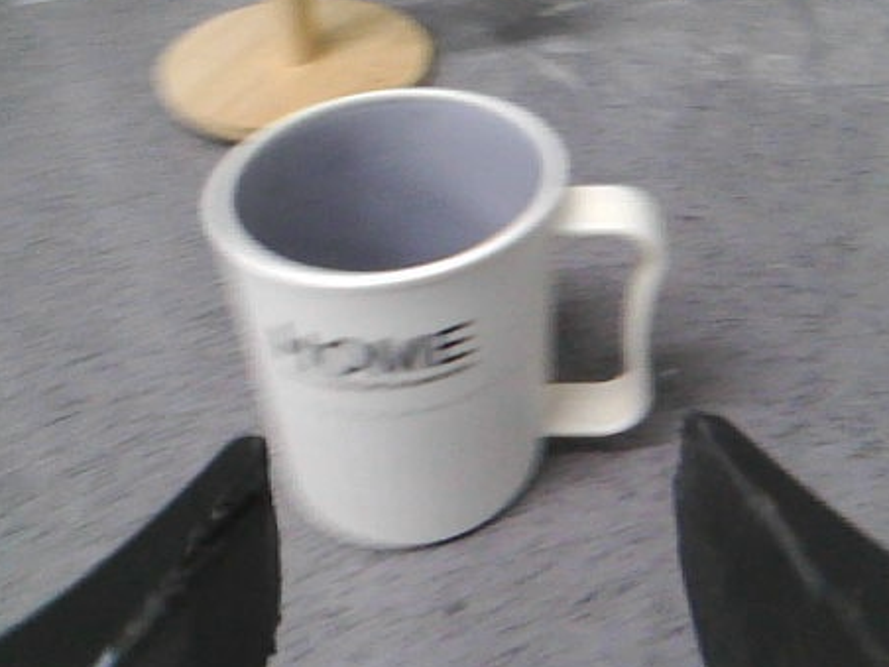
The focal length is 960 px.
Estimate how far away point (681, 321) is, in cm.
31.8
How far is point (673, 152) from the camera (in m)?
0.402
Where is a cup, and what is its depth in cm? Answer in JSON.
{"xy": [382, 225], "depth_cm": 26.7}
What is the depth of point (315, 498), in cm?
25.2
